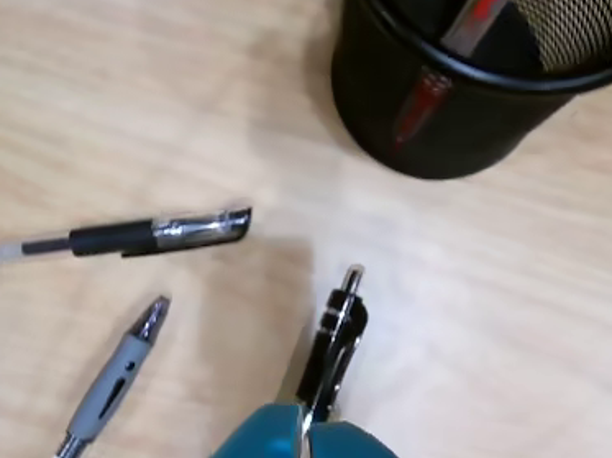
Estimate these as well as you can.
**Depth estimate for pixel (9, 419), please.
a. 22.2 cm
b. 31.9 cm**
a. 22.2 cm

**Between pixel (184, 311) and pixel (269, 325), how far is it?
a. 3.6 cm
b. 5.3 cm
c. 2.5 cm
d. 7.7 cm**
a. 3.6 cm

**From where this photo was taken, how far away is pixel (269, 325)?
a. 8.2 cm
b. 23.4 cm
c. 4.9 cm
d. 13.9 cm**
b. 23.4 cm

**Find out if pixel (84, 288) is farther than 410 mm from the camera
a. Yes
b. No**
b. No

